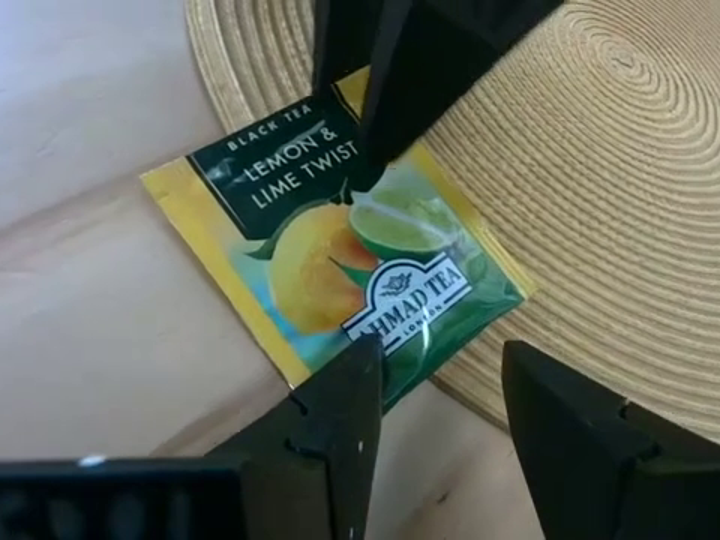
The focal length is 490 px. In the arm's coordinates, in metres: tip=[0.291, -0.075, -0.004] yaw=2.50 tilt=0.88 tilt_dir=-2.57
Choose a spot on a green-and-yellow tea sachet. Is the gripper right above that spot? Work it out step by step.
Green-and-yellow tea sachet: pixel (347, 249)
Going straight down, the gripper lands at: (445, 359)
Gap right in the picture ≈ -0.026 m
Gap up in the picture ≈ 0.019 m
Picture right, in the arm's axes = (cos(yaw), sin(yaw)) = (cos(2.50), sin(2.50)) = (-0.801, 0.598)
Picture up, in the arm's axes = (-sin(yaw), cos(yaw)) = (-0.598, -0.801)
Move = gap right × picture right + gap up × picture up = -0.026 × (-0.801, 0.598) + 0.019 × (-0.598, -0.801) = (0.009, -0.031) m
Target = tip + move = (0.291, -0.075) + (0.009, -0.031) = (0.300, -0.106) m
Distance to move = √(0.009² + (-0.031)²) = 0.032 m
Lined up (within 0.02 m)? 0.032 ≥ 0.02, so no
